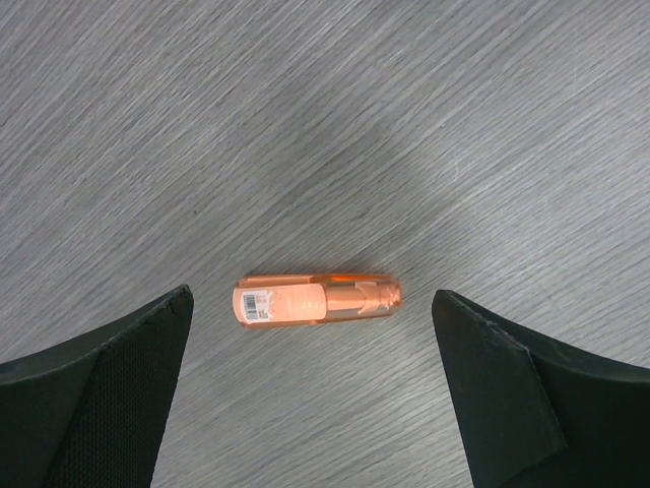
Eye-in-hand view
Operator: Give me the depth of the surface at (x=500, y=64).
[A] 0.440 m
[B] 0.279 m
[C] 0.177 m
[D] 0.694 m
Robot: [C] 0.177 m
Operator: Not the pixel distance, the real one: how far is the surface at (x=457, y=93) from the surface at (x=271, y=435)?
[A] 0.421 m
[B] 0.207 m
[C] 0.856 m
Robot: [B] 0.207 m
Operator: Kindly provide the distance between the surface at (x=500, y=64) and the surface at (x=173, y=29).
[A] 0.160 m
[B] 0.301 m
Robot: [A] 0.160 m
Operator: Give me the difference in range between the surface at (x=271, y=435) and the surface at (x=457, y=93), the first being farther.
[A] 0.094 m
[B] 0.047 m
Robot: [B] 0.047 m
Operator: Work out which of the surface at (x=172, y=241) and the surface at (x=478, y=356) is closer to the camera.
[A] the surface at (x=478, y=356)
[B] the surface at (x=172, y=241)
Robot: [A] the surface at (x=478, y=356)
Operator: Let me know the depth of the surface at (x=173, y=29).
[A] 0.046 m
[B] 0.201 m
[C] 0.096 m
Robot: [B] 0.201 m
Operator: Compute the depth of the surface at (x=145, y=159) in camera coordinates.
[A] 0.419 m
[B] 0.215 m
Robot: [B] 0.215 m
